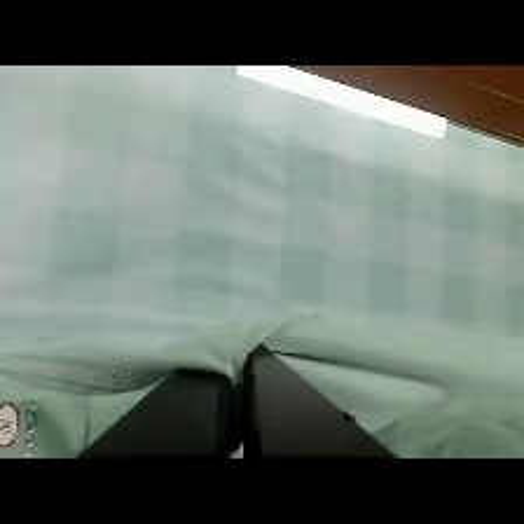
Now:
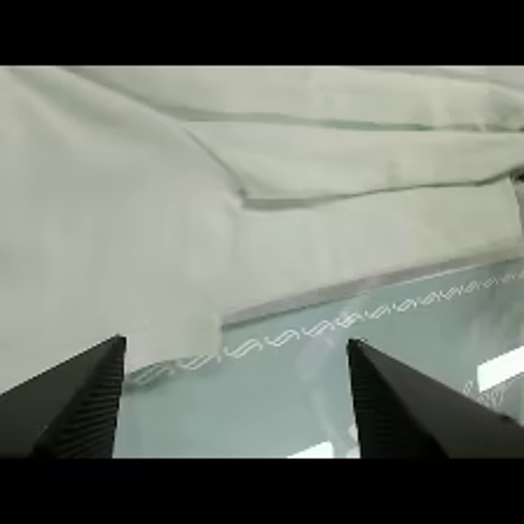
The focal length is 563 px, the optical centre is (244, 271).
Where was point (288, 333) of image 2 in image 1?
out of view
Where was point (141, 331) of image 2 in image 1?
out of view
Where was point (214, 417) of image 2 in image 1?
out of view
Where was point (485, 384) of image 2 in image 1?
out of view
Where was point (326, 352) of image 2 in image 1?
out of view
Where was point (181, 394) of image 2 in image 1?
out of view
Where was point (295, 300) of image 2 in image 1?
out of view
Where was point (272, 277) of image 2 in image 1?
out of view
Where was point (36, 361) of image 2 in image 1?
out of view
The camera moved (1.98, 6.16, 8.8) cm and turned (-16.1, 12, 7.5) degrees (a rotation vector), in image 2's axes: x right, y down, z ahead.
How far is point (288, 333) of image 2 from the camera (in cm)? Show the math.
Same point in image 1: out of view, so can't triangulate
Estimated depth: about 40.0 cm
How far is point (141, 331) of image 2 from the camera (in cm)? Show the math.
Same point in image 1: out of view, so can't triangulate
Estimated depth: about 32.7 cm
